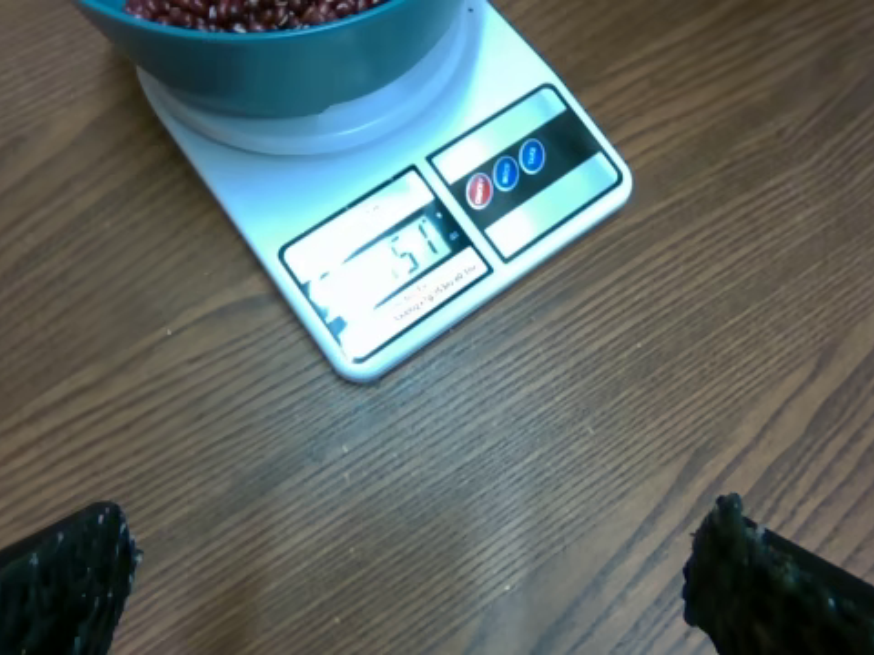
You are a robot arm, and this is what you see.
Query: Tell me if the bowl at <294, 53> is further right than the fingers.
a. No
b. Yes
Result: a. No
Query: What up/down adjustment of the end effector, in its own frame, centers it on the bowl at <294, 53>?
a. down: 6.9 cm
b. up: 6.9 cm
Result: b. up: 6.9 cm
